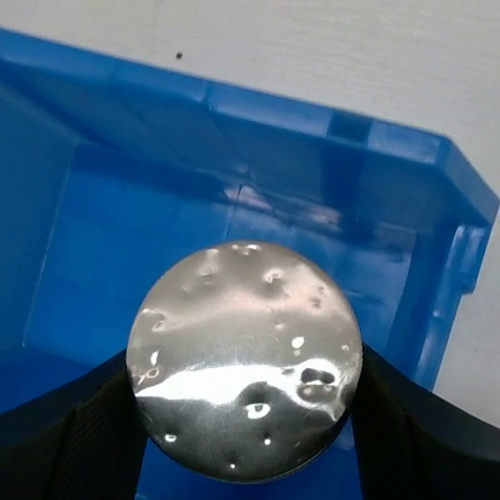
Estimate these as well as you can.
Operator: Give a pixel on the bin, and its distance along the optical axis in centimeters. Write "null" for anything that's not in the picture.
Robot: column 0, row 242, 22.9 centimetres
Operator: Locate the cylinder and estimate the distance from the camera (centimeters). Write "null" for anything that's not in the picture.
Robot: column 246, row 351, 11.2 centimetres
